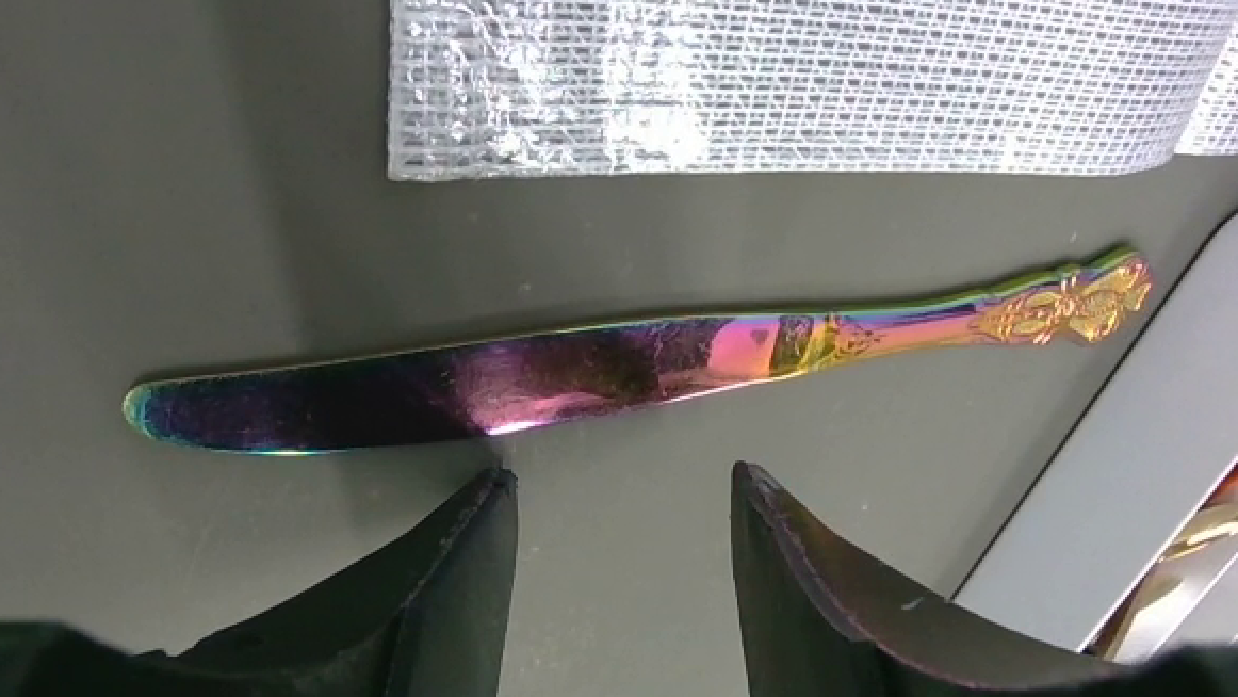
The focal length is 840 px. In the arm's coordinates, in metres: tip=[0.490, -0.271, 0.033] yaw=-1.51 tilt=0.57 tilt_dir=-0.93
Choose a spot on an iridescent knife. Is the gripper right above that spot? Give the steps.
Iridescent knife: pixel (491, 386)
Spot straight below the gripper: (599, 458)
Offset right in the image ≈ -0.020 m
Offset up in the image ≈ 0.023 m
Image right, in the arm's axes = (cos(yaw), sin(yaw)) = (cos(-1.51), sin(-1.51)) = (0.061, -0.998)
Image up, in the arm's axes = (-sin(yaw), cos(yaw)) = (0.998, 0.061)
Move = offset right × image right + offset up × image up = -0.020 × (0.061, -0.998) + 0.023 × (0.998, 0.061) = (0.022, 0.021) m
Target = tip + move = (0.490, -0.271) + (0.022, 0.021) = (0.512, -0.250) m
Distance to move = √(0.022² + 0.021²) = 0.030 m
Lined up (within 0.02 m)? 0.030 ≥ 0.02, so no
